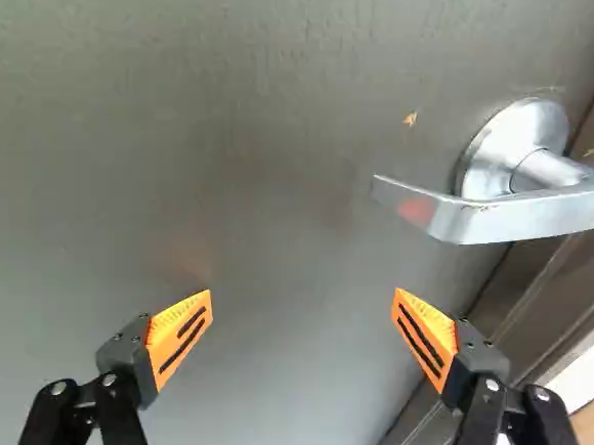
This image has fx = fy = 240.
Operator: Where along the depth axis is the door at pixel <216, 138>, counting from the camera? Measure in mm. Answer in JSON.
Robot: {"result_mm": 128}
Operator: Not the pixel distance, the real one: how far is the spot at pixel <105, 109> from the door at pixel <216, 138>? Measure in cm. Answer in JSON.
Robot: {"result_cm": 4.7}
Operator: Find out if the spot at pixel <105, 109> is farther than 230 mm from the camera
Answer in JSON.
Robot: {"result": false}
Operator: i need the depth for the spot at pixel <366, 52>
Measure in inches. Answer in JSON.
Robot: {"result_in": 5.0}
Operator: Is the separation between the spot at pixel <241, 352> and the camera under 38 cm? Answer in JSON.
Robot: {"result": true}
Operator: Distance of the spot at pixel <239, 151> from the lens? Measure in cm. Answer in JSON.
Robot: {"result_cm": 13.4}
